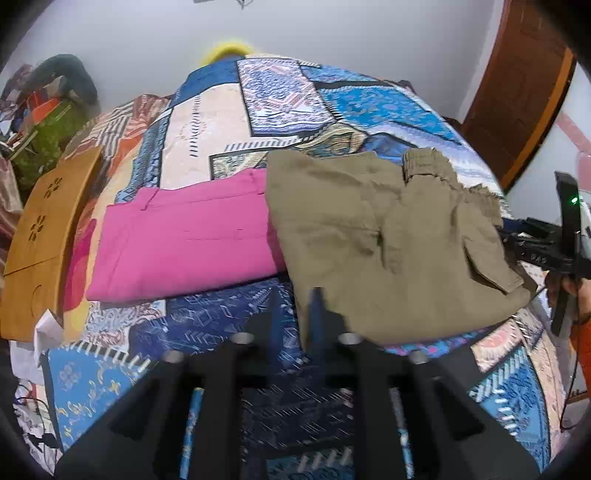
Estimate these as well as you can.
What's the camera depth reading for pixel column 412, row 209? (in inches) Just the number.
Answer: 7.2
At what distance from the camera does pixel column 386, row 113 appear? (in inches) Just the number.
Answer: 14.5
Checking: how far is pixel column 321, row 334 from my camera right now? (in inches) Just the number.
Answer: 3.3
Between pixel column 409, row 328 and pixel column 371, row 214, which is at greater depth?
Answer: pixel column 371, row 214
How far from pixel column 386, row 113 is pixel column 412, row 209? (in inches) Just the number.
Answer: 11.5
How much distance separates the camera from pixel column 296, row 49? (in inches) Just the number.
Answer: 39.7
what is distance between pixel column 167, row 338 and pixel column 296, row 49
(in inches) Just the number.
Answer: 58.5
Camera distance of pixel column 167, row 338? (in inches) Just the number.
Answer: 5.6
